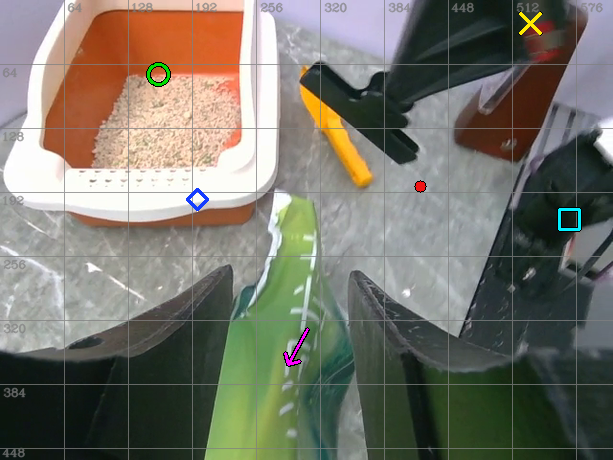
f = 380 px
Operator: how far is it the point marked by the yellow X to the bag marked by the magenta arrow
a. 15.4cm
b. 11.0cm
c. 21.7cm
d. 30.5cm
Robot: c
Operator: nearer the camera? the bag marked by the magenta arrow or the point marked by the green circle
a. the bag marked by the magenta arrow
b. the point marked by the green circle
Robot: a
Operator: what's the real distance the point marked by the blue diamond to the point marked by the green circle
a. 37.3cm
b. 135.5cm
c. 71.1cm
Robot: a
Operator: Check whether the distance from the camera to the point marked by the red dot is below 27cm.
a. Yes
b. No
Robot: b
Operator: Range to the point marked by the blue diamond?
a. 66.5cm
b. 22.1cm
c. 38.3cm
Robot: c
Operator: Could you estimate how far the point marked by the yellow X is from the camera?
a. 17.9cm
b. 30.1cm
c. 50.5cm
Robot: a
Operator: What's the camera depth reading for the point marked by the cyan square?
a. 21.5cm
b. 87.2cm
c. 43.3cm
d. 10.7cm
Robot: c
